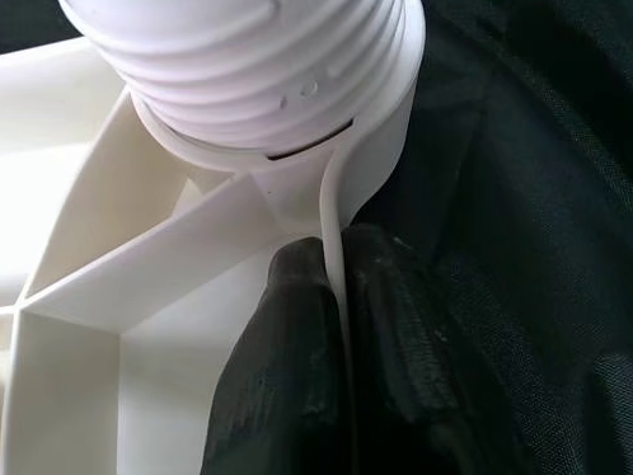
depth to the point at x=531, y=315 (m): 0.108
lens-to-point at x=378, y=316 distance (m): 0.067
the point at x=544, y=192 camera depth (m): 0.114
